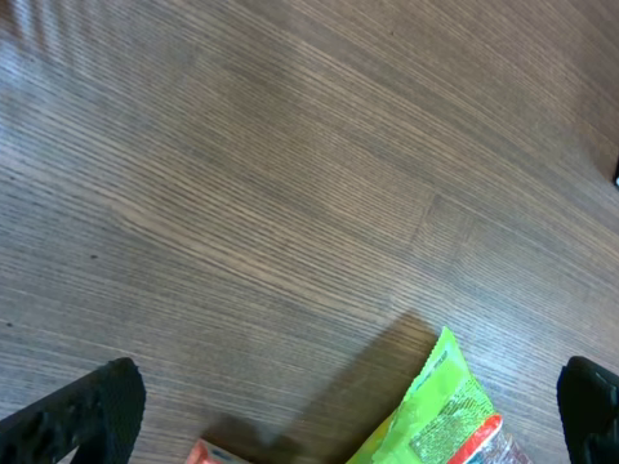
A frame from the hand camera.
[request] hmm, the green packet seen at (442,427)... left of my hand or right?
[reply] right
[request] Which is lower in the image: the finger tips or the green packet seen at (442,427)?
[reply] the green packet seen at (442,427)
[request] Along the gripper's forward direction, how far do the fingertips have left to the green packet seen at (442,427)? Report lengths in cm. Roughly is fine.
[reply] 11 centimeters
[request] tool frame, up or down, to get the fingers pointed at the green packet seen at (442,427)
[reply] down
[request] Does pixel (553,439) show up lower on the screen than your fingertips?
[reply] yes
